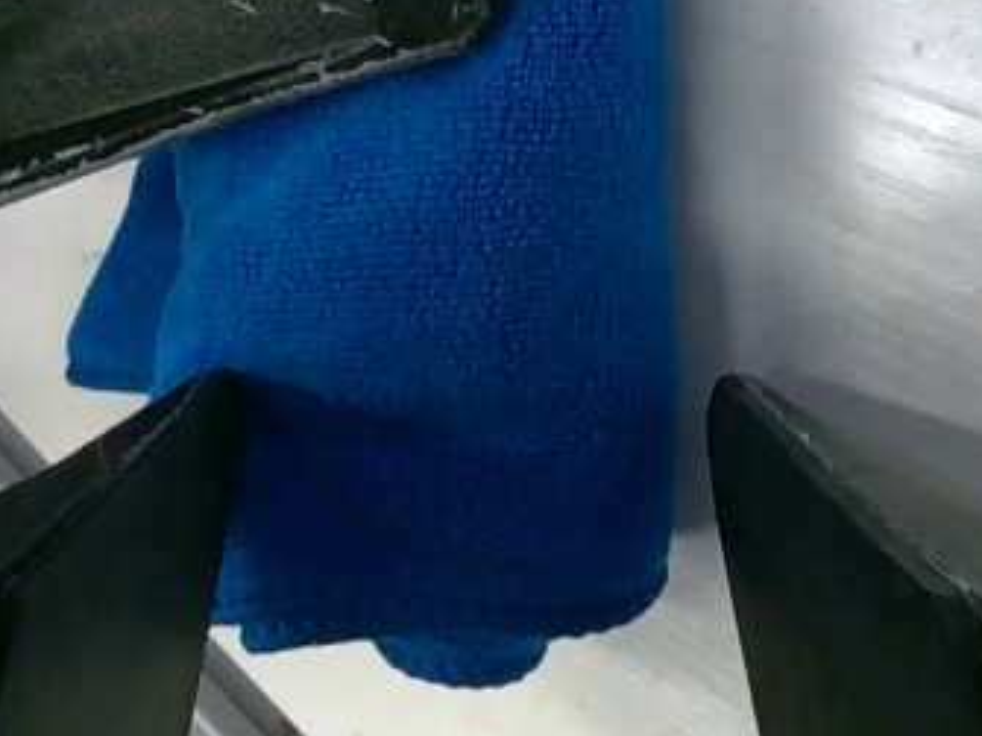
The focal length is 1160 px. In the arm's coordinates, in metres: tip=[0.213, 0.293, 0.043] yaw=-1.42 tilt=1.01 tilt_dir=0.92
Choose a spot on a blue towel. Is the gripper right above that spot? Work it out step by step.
Blue towel: at (420, 253)
Spot straight below the gripper: (470, 403)
Offset right in the image ≈ 0.001 m
Offset up in the image ≈ 0.021 m
Image right, in the arm's axes = (cos(yaw), sin(yaw)) = (cos(-1.42), sin(-1.42)) = (0.150, -0.989)
Image up, in the arm's axes = (-sin(yaw), cos(yaw)) = (0.989, 0.150)
Move = offset right × image right + offset up × image up = 0.001 × (0.150, -0.989) + 0.021 × (0.989, 0.150) = (0.021, 0.002) m
Target = tip + move = (0.213, 0.293) + (0.021, 0.002) = (0.234, 0.295) m
Distance to move = √(0.021² + 0.002²) = 0.021 m
Lined up (within 0.02 m)? 0.021 ≥ 0.02, so no
